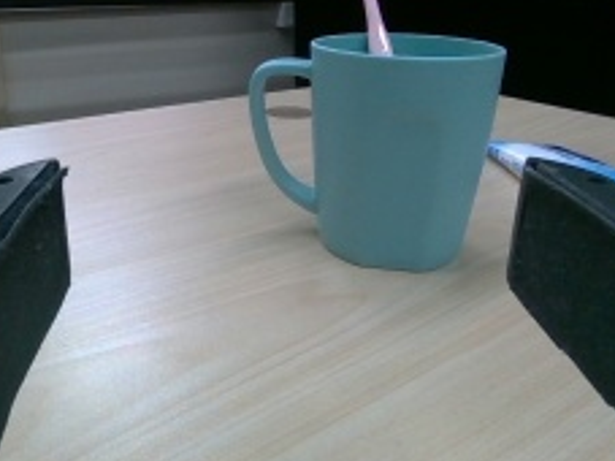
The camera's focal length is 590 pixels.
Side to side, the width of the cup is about 4 inches.
